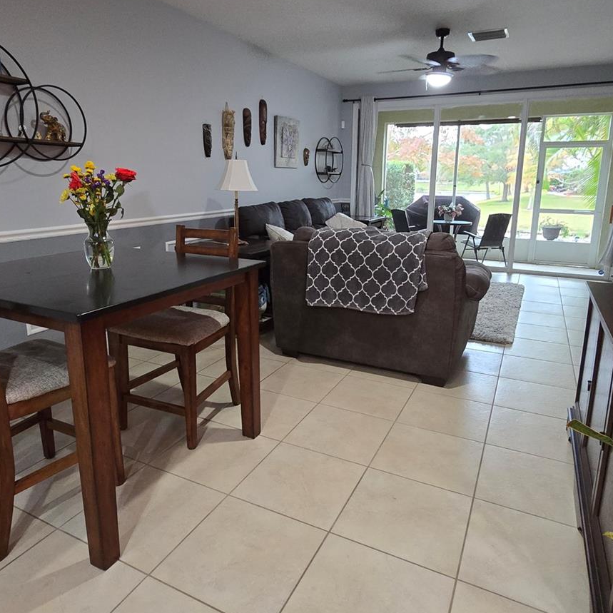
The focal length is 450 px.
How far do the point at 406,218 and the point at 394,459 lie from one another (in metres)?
4.86

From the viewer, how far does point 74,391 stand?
1.39m

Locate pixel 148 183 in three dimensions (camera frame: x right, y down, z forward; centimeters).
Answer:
(-128, -101, 355)

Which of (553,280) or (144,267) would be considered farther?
(553,280)

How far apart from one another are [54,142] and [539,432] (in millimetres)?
3236

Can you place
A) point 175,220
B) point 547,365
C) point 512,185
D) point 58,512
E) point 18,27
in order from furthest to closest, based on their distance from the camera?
point 512,185 > point 175,220 > point 547,365 > point 18,27 > point 58,512

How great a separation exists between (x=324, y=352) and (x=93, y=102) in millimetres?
2341

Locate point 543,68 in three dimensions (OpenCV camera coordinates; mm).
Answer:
(3021, -3054, 5565)

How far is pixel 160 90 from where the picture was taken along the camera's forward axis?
11.5 ft

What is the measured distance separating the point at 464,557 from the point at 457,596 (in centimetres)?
16

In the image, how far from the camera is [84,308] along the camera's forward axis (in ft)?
4.33

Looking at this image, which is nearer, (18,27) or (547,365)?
(18,27)

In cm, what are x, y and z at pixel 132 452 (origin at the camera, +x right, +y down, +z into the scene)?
(-81, 67, 215)

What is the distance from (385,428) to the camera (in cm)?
237

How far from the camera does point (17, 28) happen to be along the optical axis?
96.9 inches

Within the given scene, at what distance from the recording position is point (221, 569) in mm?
1549

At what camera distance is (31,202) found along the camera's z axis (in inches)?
107

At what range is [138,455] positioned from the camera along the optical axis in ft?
6.96

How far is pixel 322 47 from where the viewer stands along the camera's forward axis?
15.3 feet

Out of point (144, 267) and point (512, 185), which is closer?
point (144, 267)

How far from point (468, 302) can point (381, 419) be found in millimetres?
892

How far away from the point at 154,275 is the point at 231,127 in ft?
10.1

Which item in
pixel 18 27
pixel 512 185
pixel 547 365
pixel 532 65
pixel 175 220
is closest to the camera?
pixel 18 27
